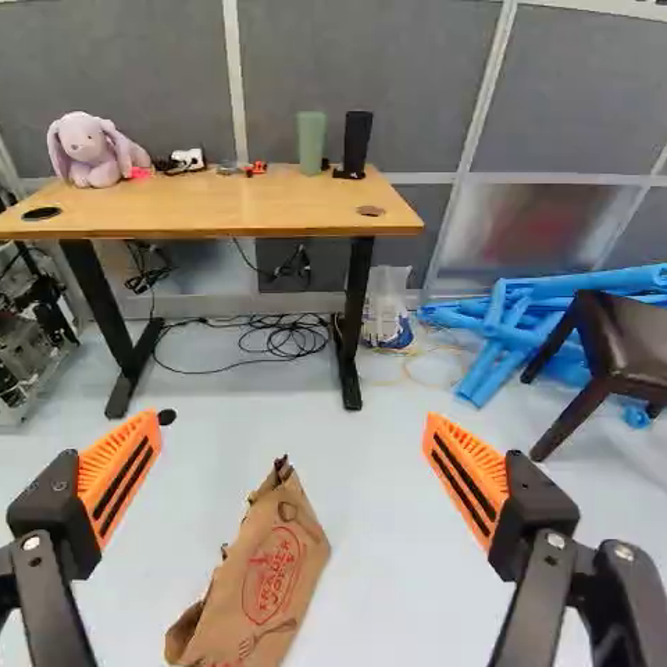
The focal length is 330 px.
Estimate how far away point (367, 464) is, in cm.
108.9
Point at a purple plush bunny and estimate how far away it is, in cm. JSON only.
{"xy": [93, 149], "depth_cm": 93.6}
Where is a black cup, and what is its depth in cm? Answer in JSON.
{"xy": [355, 141], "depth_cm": 110.7}
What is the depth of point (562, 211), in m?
1.532
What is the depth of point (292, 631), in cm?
72.9
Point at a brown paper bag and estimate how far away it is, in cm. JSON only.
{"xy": [267, 571], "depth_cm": 68.7}
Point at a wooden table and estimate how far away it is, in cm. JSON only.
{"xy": [214, 209], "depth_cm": 86.8}
